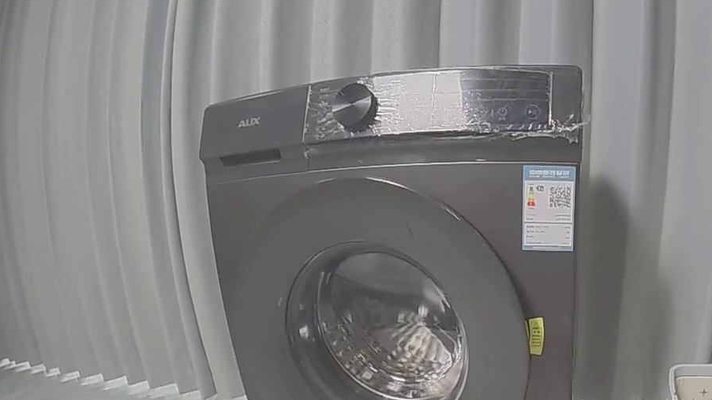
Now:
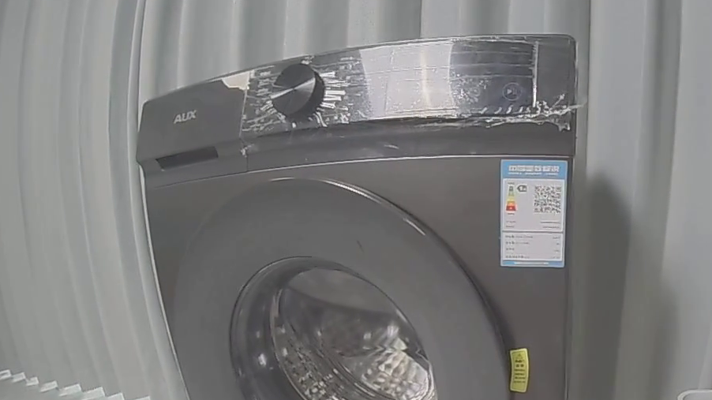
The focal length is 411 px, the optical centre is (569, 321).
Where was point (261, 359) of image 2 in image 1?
[306, 333]
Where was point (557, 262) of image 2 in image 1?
[568, 248]
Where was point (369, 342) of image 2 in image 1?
[402, 321]
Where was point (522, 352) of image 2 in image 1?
[538, 320]
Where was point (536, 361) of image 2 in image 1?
[550, 330]
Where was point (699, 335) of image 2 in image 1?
[693, 321]
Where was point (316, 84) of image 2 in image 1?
[371, 101]
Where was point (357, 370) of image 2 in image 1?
[390, 345]
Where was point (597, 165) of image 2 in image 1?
[599, 168]
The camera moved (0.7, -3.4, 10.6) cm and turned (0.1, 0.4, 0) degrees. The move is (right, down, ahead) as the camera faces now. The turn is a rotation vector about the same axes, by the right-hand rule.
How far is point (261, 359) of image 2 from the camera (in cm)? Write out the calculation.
Match in image 1: (306, 333)
Lens distortion: too large to triangulate
Estimated depth ≈ 50.9 cm
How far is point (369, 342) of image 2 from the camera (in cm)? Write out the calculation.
Match in image 1: (402, 321)
Lens distortion: too large to triangulate
Estimated depth ≈ 53.4 cm
